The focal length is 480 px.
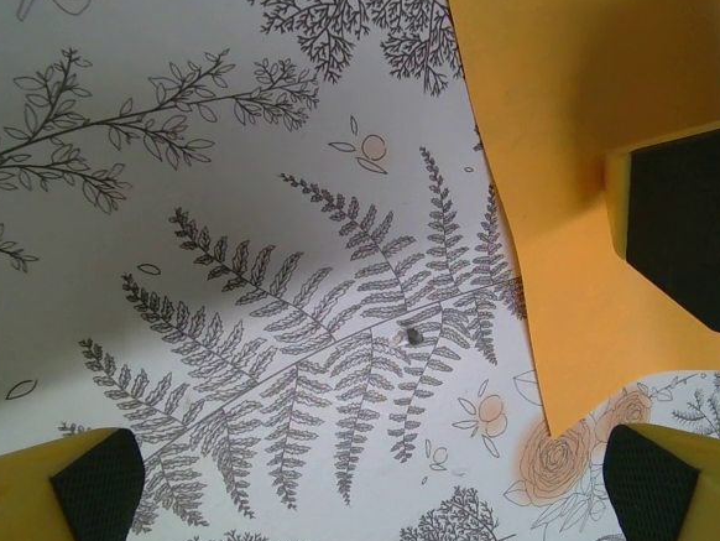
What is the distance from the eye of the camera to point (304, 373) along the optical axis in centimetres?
14.0

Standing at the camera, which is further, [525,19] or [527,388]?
[527,388]

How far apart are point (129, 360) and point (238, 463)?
1.67 inches

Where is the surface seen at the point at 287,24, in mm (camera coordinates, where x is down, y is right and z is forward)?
(-63, -19, 123)

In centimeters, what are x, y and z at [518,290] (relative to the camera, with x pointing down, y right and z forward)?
(0.7, 5.6, 16.8)

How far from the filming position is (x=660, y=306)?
20.1 cm

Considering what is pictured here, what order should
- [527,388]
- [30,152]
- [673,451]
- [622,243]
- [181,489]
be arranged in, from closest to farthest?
[673,451] < [30,152] < [181,489] < [622,243] < [527,388]

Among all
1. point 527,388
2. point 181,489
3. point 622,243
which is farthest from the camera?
point 527,388

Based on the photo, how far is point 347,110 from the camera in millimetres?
133

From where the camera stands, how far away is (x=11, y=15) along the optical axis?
0.100m

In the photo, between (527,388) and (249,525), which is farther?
(527,388)

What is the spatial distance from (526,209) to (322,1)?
0.092 metres

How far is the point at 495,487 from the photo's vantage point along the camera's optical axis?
0.178m

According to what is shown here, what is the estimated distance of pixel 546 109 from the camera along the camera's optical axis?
0.528 feet

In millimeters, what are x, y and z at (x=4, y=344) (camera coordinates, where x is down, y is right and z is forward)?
(17, -80, 108)

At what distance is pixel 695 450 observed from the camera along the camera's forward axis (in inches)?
3.00

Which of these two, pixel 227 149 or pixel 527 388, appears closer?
pixel 227 149

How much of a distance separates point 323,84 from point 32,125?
6.9 centimetres

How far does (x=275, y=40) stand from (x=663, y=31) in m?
0.150

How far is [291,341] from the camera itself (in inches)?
5.37

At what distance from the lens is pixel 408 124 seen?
0.463 ft

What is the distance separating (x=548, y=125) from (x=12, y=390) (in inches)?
6.74

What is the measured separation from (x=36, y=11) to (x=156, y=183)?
42 millimetres
